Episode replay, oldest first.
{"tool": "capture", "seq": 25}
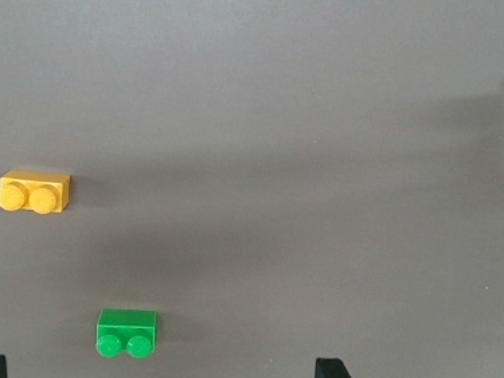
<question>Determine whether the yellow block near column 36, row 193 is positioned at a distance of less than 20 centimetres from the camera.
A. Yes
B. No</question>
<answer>B. No</answer>
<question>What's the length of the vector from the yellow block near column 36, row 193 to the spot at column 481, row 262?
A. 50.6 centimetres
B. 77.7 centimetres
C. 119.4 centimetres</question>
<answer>A. 50.6 centimetres</answer>
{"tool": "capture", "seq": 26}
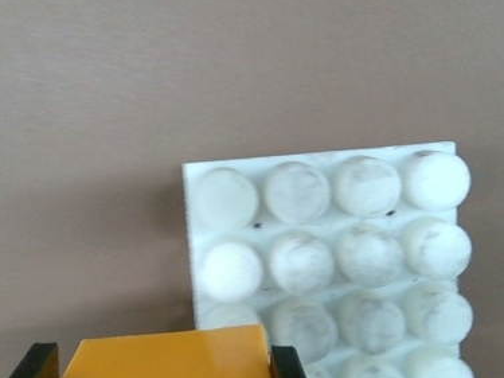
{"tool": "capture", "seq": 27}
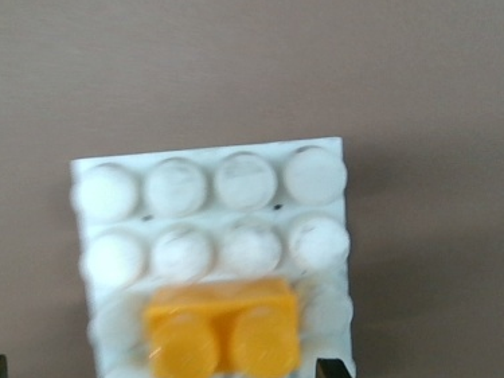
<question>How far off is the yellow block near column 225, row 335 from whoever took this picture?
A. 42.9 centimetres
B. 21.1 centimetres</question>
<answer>B. 21.1 centimetres</answer>
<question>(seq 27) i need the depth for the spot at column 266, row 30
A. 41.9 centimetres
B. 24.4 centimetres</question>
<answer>B. 24.4 centimetres</answer>
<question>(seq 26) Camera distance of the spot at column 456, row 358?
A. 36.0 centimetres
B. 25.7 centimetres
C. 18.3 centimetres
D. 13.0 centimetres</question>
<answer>B. 25.7 centimetres</answer>
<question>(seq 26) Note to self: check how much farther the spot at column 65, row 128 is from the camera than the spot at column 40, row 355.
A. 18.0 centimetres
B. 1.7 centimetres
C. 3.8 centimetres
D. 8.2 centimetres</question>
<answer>D. 8.2 centimetres</answer>
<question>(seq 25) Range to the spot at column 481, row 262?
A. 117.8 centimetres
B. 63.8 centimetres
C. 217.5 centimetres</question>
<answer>B. 63.8 centimetres</answer>
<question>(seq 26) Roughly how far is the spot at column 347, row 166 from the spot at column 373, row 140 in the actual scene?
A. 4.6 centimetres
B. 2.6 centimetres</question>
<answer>B. 2.6 centimetres</answer>
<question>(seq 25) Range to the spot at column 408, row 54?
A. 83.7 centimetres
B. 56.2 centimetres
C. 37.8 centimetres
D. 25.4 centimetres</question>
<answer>B. 56.2 centimetres</answer>
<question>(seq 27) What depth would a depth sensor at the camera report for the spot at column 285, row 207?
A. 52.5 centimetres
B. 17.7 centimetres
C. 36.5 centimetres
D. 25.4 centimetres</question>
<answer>D. 25.4 centimetres</answer>
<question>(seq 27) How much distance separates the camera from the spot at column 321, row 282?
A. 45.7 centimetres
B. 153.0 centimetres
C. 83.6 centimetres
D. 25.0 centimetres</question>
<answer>D. 25.0 centimetres</answer>
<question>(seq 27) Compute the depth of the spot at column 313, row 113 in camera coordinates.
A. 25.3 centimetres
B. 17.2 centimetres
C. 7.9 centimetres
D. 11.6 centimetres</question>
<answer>A. 25.3 centimetres</answer>
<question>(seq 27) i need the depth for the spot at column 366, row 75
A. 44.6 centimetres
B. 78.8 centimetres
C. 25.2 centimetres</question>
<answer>C. 25.2 centimetres</answer>
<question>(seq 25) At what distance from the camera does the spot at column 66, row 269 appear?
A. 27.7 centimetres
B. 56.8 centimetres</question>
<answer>B. 56.8 centimetres</answer>
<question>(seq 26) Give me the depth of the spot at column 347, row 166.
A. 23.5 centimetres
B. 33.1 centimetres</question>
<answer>A. 23.5 centimetres</answer>
